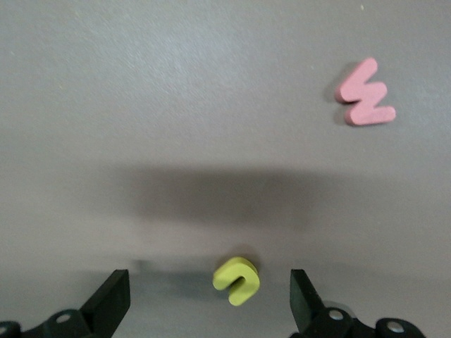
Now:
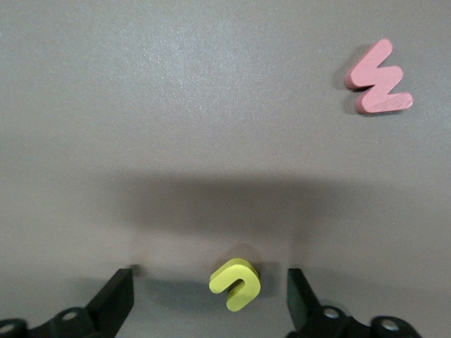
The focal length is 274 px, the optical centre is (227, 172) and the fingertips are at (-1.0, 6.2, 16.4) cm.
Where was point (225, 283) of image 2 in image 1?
[228, 281]
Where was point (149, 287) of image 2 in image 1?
[151, 279]
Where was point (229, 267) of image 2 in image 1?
[230, 265]
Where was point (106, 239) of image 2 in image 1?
[106, 233]
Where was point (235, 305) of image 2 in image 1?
[237, 300]
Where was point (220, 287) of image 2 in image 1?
[223, 284]
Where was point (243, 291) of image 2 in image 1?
[244, 287]
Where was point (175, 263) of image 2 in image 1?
[178, 258]
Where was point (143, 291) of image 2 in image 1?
[145, 282]
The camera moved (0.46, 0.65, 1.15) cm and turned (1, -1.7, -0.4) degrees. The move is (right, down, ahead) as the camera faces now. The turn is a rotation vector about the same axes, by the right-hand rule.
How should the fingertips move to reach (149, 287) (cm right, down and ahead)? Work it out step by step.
In image 1: (151, 279)
Lens distortion: small
Corrected for the turn = (151, 279) rotated by (-1, 1.7, 0.4) degrees = (158, 283)
Parallax in x = 158 - 149 = 9 px, too small to triangulate
Depth by eye ≈ 15.3 cm
Right of the camera = (x - centre x) · depth / focal length = (149 - 227) · 15.3 / 274 = -4.4 cm
Down from the camera = (y - centre y) · depth / focal length = (287 - 172) · 15.3 / 274 = 6.4 cm
From the fingertips = (right, down, depth) - fingertips = (-4.4, 6.4, 15.3) - (-1.0, 6.2, 16.4) = (-3.4, 0.2, -1.1) cm
If I closed now, would that point be between the fingertips? maybe
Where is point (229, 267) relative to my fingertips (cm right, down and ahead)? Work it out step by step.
In image 1: (230, 265)
Lens distortion: small
Corrected for the turn = (230, 265) rotated by (-1, 1.7, 0.4) degrees = (238, 270)
Parallax in x = 238 - 229 = 9 px, too small to triangulate
Depth by eye ≈ 14.5 cm
Right of the camera = (x - centre x) · depth / focal length = (229 - 227) · 14.5 / 274 = 0.1 cm
Down from the camera = (y - centre y) · depth / focal length = (267 - 172) · 14.5 / 274 = 5.0 cm
From the fingertips = (right, down, depth) - fingertips = (0.1, 5.0, 14.5) - (-1.0, 6.2, 16.4) = (1.1, -1.2, -1.9) cm
If I closed now, would that point be between the fingertips? maybe
